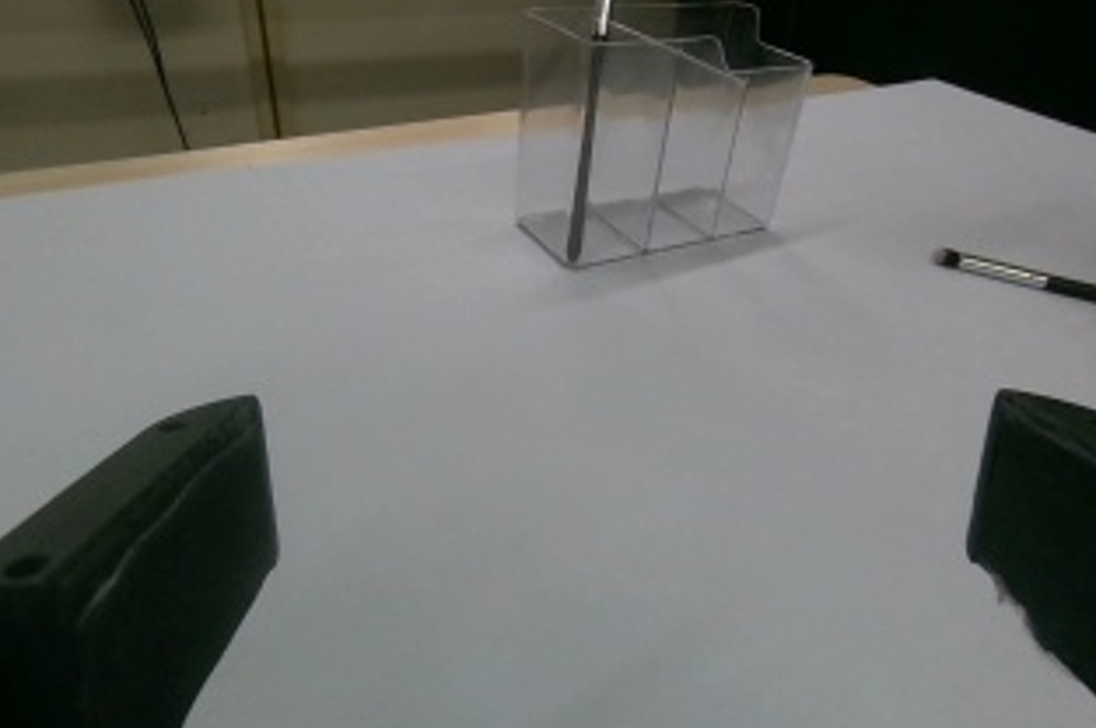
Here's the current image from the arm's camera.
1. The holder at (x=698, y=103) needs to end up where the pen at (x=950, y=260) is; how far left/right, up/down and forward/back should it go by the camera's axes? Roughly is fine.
Right: 5 inches; down: 2 inches; forward: 2 inches.
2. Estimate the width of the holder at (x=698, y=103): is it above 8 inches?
No.
